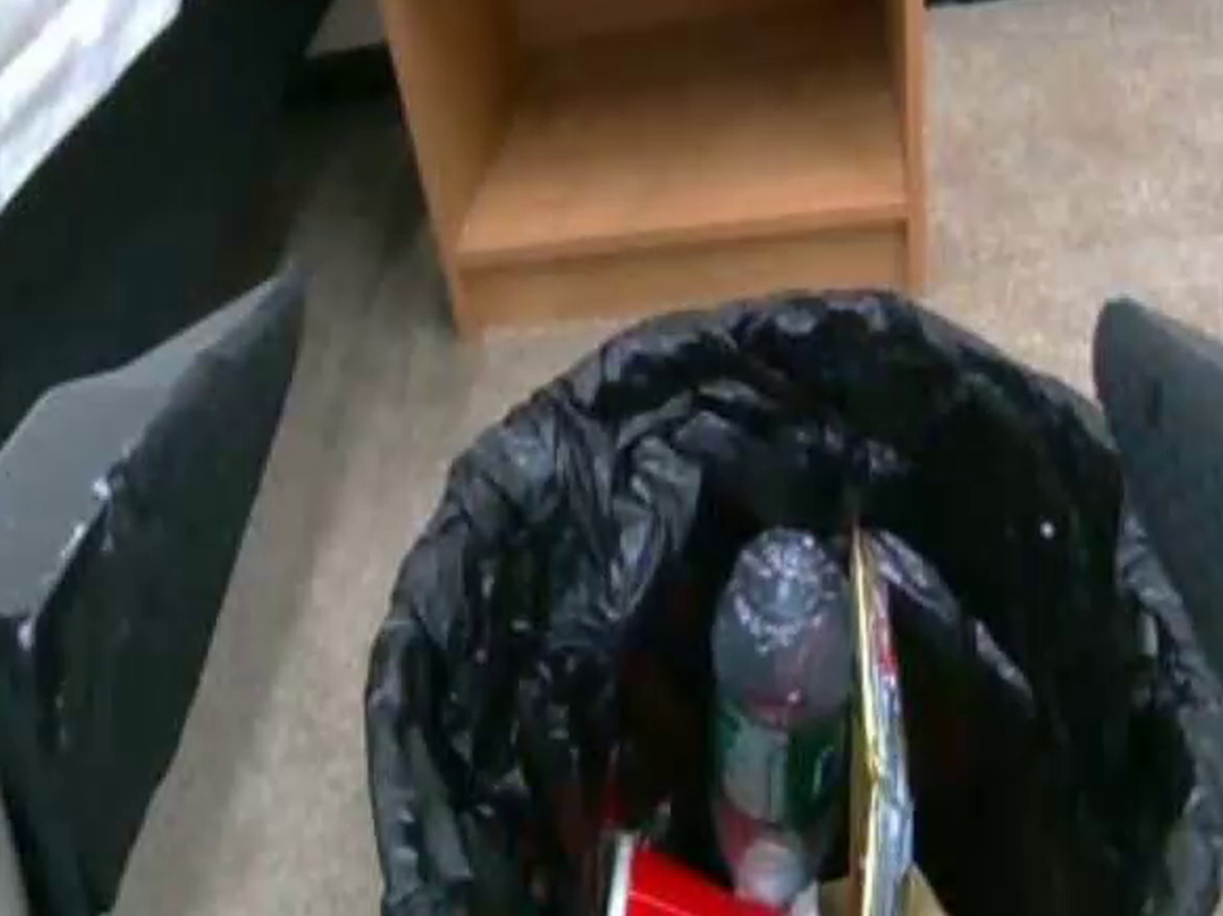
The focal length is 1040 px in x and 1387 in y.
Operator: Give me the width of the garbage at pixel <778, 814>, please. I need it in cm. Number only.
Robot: 5.5
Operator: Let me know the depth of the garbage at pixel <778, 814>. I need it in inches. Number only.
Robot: 16.5
